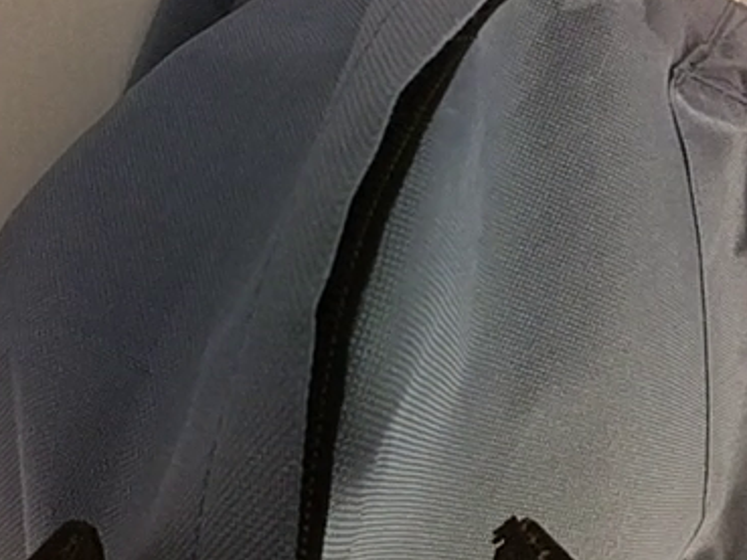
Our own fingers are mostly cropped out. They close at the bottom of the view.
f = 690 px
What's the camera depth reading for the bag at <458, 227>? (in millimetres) 123 mm
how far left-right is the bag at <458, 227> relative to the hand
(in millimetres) 27 mm to the right
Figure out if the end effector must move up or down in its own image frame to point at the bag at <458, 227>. up
